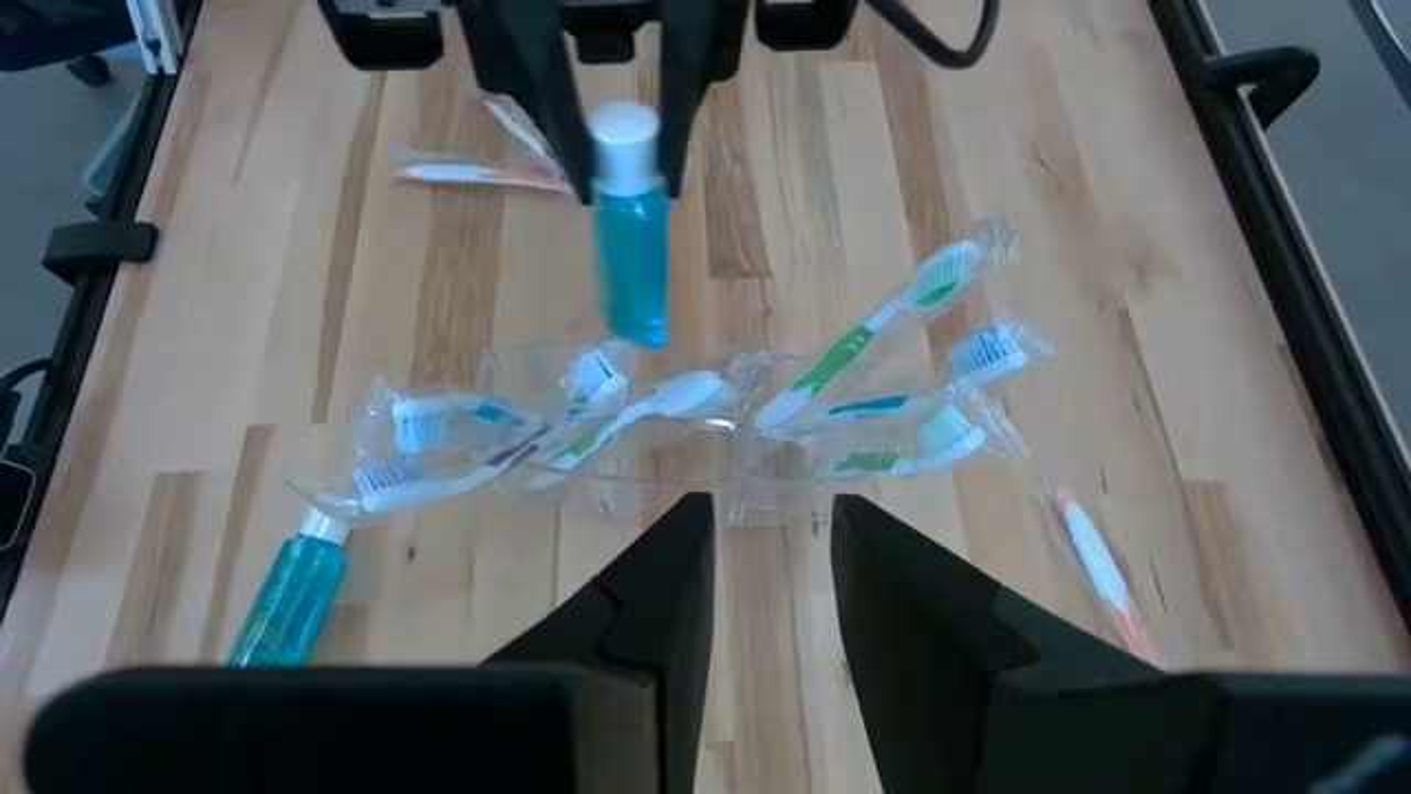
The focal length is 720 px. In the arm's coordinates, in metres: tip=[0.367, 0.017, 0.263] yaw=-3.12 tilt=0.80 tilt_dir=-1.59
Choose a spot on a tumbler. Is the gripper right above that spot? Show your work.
Tumbler: pixel (664, 444)
Where the gripper would land: (708, 668)
Offset right in the picture ≈ -0.024 m
Offset up in the picture ≈ 0.117 m
Picture right, in the arm's axes = (cos(yaw), sin(yaw)) = (cos(-3.12), sin(-3.12)) = (-1.000, -0.022)
Picture up, in the arm's axes = (-sin(yaw), cos(yaw)) = (0.022, -1.000)
Move = offset right × picture right + offset up × picture up = -0.024 × (-1.000, -0.022) + 0.117 × (0.022, -1.000) = (0.027, -0.116) m
New position = tip + move = (0.367, 0.017) + (0.027, -0.116) = (0.394, -0.099) m
Length of the move = √(0.027² + (-0.116)²) = 0.119 m
Lined up (within 0.02 m)? 0.119 ≥ 0.02, so no
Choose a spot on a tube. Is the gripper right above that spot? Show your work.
Tube: pixel (633, 230)
Where the gripper would land: (708, 668)
Offset right in the picture ≈ -0.031 m
Offset up in the picture ≈ 0.117 m
Picture right, in the arm's axes = (cos(yaw), sin(yaw)) = (cos(-3.12), sin(-3.12)) = (-1.000, -0.022)
Picture up, in the arm's axes = (-sin(yaw), cos(yaw)) = (0.022, -1.000)
Move = offset right × picture right + offset up × picture up = -0.031 × (-1.000, -0.022) + 0.117 × (0.022, -1.000) = (0.034, -0.116) m
New position = tip + move = (0.367, 0.017) + (0.034, -0.116) = (0.401, -0.099) m
Length of the move = √(0.034² + (-0.116)²) = 0.121 m
Lined up (within 0.02 m)? 0.121 ≥ 0.02, so no
